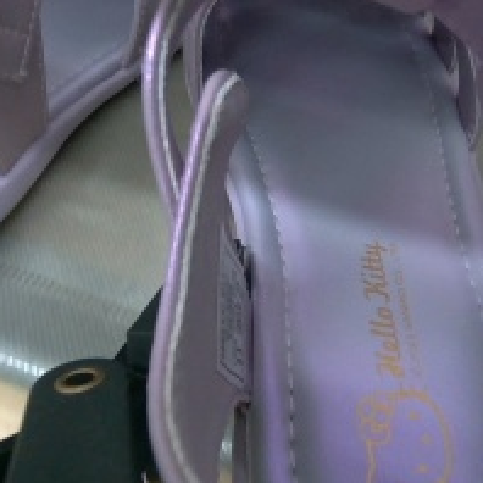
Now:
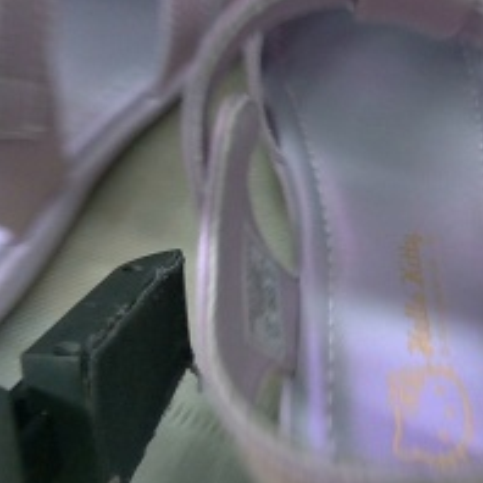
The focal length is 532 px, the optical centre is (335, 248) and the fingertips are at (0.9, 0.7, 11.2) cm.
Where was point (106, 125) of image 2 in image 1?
[80, 87]
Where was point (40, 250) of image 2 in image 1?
[18, 185]
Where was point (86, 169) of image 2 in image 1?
[62, 122]
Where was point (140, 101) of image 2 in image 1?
[111, 70]
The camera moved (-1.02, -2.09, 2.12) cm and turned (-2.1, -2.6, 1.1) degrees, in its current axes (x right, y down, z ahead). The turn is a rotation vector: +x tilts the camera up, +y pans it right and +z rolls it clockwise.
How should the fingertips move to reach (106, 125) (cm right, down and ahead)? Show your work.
Match in image 1: (80, 87)
Lens distortion: small
Corrected for the turn = (80, 87) rotated by (2.1, 2.6, -1.1) degrees = (103, 74)
Parallax in y = 74 - 125 = -51 px
Pixels from centre = 74 - 248 = -174 px
Depth = (focal length × move down - pixels from centre × move ahead) / parallax = (532 × (-2.09) - (-174) × 2.12) / (-51) = (-1111.88 - (-368.88)) / (-51) = -743 / (-51) = 14.6 cm
Right of the camera = (x - centre x) × depth / focal length = (106 - 335) × 14.6 / 532 = -6.3 cm
Down from the camera = (y - centre y) × depth / focal length = (125 - 248) × 14.6 / 532 = -3.4 cm
Offset = (right, down, depth) - fingertips = (-6.3, -3.4, 14.6) - (0.9, 0.7, 11.2) = (-7.2, -4.1, 3.4) cm
Between the fingers? no
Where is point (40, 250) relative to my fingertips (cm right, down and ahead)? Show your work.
Match in image 1: (18, 185)
Lens distortion: small
Corrected for the turn = (18, 185) rotated by (2.1, 2.6, -1.1) degrees = (47, 173)
Parallax in y = 173 - 250 = -77 px
Pixels from centre = 173 - 248 = -75 px
Depth = (focal length × move down - pixels from centre × move ahead) / parallax = (532 × (-2.09) - (-75) × 2.12) / (-77) = (-1111.88 - (-159)) / (-77) = -952.88 / (-77) = 12.4 cm
Right of the camera = (x - centre x) × depth / focal length = (40 - 335) × 12.4 / 532 = -6.9 cm
Down from the camera = (y - centre y) × depth / focal length = (250 - 248) × 12.4 / 532 = 0.0 cm
Offset = (right, down, depth) - fingertips = (-6.9, 0.0, 12.4) - (0.9, 0.7, 11.2) = (-7.8, -0.7, 1.2) cm
Between the fingers? no
